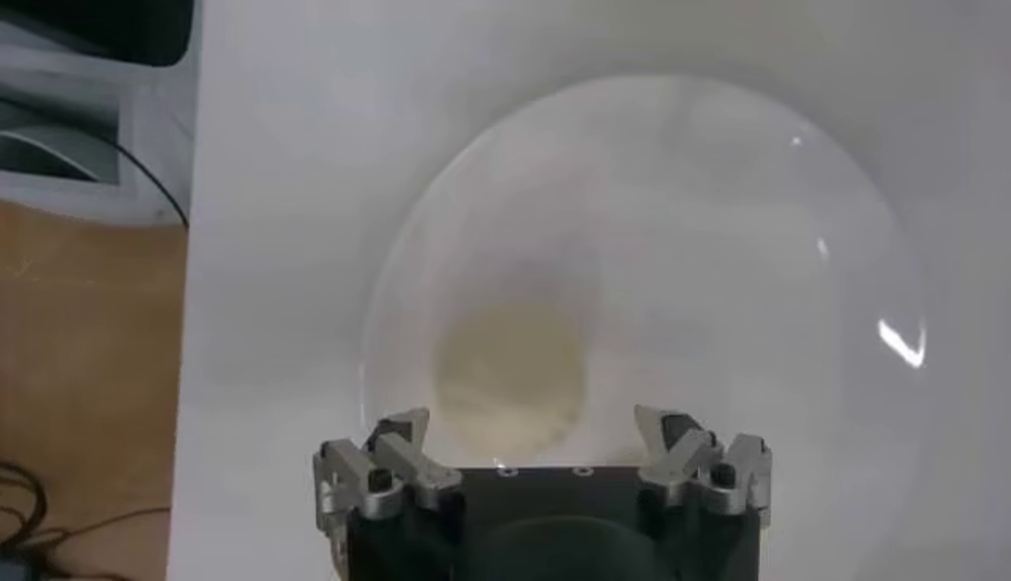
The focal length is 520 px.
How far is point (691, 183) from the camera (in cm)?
28.3
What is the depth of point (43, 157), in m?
0.728
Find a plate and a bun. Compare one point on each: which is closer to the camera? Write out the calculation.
Plate: pixel (759, 237), depth ~ 29.3 cm
Bun: pixel (509, 373), depth ~ 26.3 cm
Comparison: 26.3 < 29.3
Closer: bun
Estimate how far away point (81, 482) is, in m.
0.947
